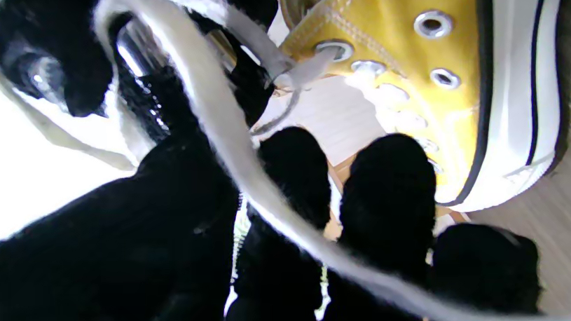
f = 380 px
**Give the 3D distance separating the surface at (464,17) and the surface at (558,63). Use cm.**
5.4 cm.

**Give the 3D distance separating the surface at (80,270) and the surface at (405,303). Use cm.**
6.6 cm.

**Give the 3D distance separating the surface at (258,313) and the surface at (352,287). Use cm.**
2.3 cm.

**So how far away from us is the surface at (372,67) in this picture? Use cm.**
11.5 cm.

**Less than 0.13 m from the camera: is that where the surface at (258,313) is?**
Yes.

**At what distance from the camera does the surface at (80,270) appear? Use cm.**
5.9 cm.

